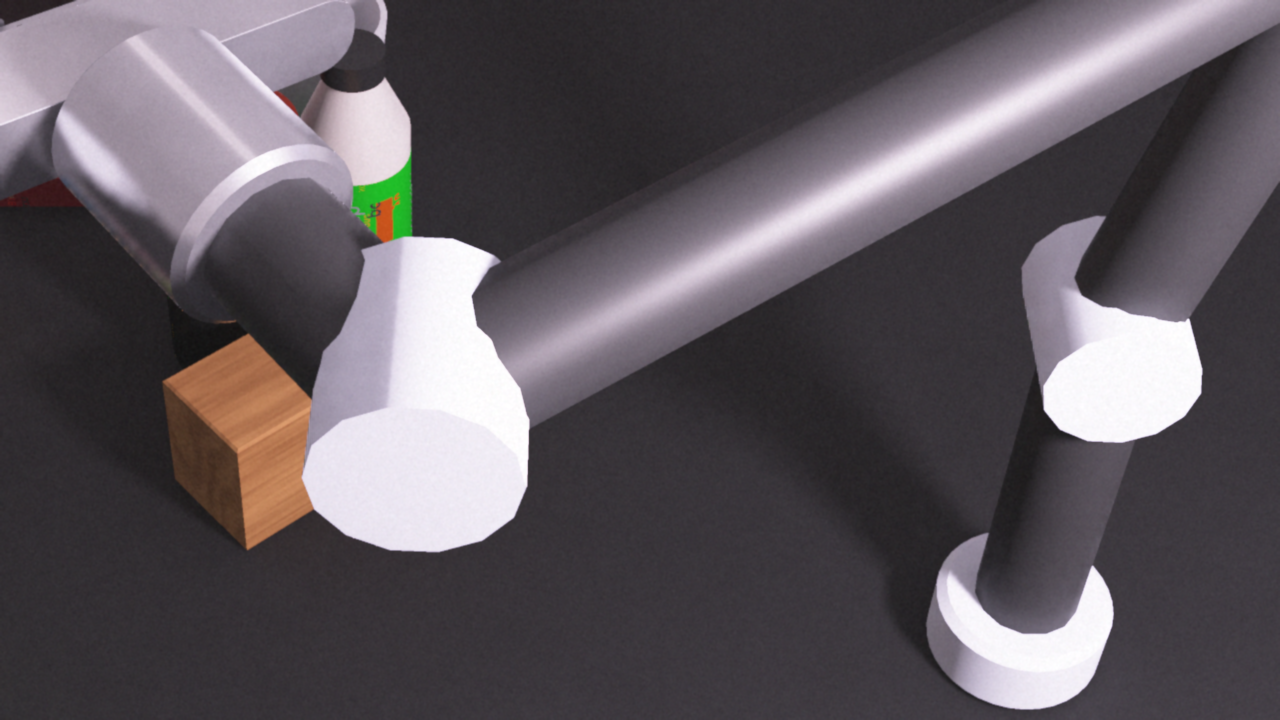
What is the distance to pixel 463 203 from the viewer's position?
1.136 m

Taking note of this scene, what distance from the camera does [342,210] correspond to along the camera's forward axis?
23.96 inches

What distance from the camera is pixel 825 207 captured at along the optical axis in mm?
603

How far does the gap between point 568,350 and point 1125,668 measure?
46.2 cm

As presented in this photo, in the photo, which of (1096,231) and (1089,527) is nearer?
(1096,231)

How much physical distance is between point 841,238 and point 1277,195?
0.644 m

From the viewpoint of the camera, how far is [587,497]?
100.5 centimetres

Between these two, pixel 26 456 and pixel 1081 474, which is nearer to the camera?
pixel 1081 474

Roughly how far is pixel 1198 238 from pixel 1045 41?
6.46 inches

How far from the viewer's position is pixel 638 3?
126.4 cm

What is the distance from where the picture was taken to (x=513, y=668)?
3.071 ft

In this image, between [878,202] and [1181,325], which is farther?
[1181,325]

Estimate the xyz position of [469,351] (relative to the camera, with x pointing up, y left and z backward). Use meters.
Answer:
(0.002, 0.044, -0.568)

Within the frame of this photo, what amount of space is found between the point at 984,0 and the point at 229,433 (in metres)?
0.572

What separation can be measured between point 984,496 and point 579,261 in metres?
0.477

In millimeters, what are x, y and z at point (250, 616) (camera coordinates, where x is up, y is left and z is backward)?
(-110, 167, -946)

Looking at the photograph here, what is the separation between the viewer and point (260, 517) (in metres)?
0.962

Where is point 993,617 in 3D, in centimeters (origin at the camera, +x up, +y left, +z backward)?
(-10.8, -14.9, -92.6)

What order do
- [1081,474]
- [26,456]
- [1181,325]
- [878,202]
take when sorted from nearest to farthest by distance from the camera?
[878,202], [1181,325], [1081,474], [26,456]

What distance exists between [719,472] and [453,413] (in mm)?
478

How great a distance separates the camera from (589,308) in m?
0.582

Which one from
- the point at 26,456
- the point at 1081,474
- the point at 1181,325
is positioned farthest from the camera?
the point at 26,456

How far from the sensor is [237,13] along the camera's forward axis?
668 millimetres
